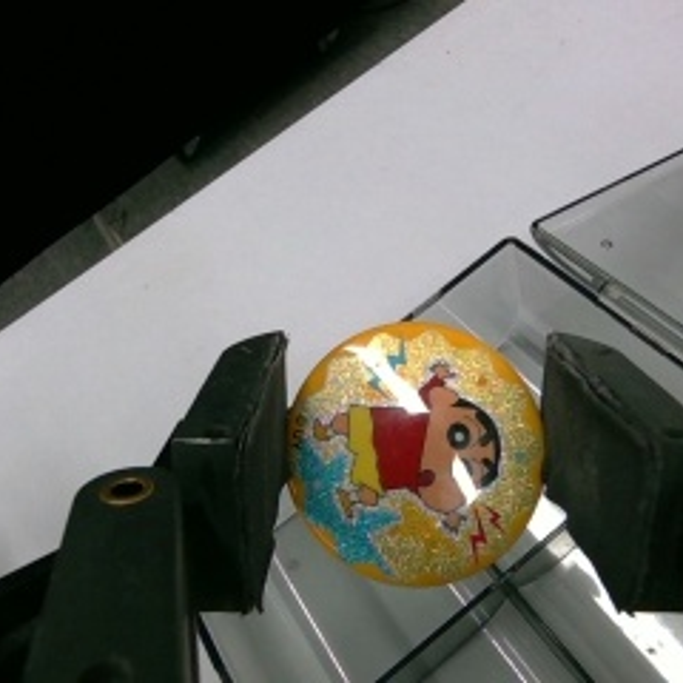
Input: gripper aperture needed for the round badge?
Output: 3.7 cm
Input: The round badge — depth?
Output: 8.9 cm
